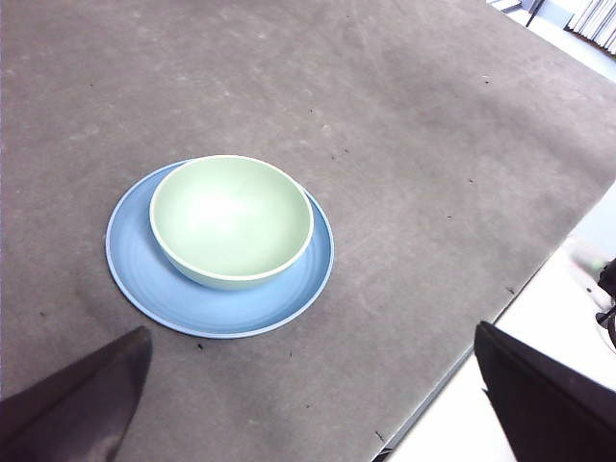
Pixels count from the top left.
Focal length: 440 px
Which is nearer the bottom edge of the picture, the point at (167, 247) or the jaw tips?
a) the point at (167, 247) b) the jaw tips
b
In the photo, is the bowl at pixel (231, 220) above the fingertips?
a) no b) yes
b
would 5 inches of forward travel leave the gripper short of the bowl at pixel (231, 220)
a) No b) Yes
b
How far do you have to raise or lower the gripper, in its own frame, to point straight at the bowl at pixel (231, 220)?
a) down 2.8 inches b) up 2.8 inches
a
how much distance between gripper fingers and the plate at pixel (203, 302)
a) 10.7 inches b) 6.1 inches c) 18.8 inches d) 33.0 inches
a
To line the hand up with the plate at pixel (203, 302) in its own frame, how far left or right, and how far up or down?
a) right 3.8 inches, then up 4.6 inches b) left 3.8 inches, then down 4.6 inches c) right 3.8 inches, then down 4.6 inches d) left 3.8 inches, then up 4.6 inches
b
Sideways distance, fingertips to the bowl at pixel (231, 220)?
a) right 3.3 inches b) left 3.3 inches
b
